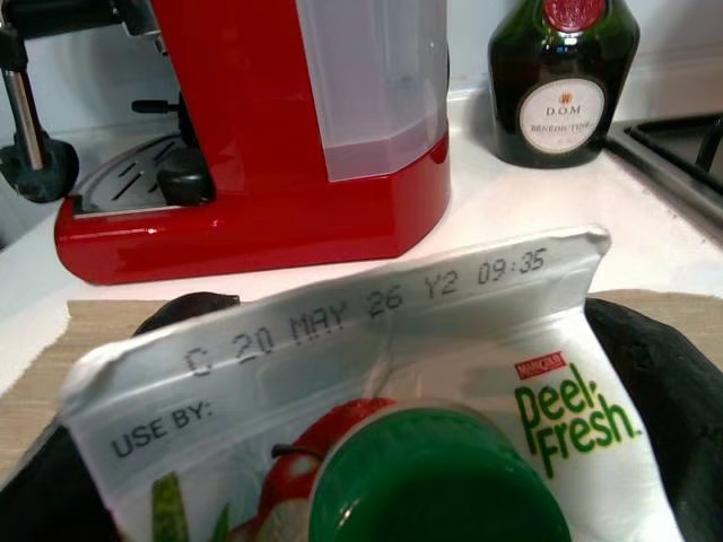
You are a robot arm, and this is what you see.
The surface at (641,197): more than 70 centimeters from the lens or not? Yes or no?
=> no
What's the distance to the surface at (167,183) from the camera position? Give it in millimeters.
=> 273 millimeters
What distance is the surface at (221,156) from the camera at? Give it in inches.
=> 9.5 inches
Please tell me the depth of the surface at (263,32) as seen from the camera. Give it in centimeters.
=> 20.5 centimeters
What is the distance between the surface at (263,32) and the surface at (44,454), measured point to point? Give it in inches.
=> 7.7 inches
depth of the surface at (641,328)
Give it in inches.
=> 2.7 inches
